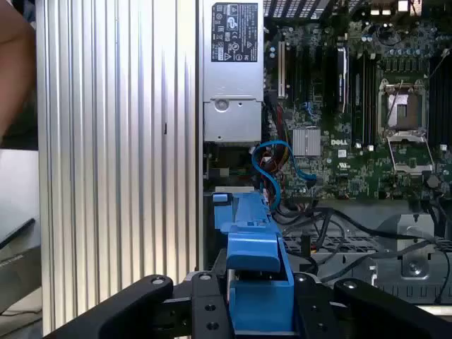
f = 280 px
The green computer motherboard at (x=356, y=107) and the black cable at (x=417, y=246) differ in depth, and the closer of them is the black cable.
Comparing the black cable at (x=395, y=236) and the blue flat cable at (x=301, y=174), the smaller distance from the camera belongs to the black cable.
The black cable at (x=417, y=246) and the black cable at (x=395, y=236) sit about 0.04 m from each other.
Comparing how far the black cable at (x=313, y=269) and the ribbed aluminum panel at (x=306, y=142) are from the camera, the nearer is the black cable.
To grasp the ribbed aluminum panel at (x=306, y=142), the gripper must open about 0.04 m.
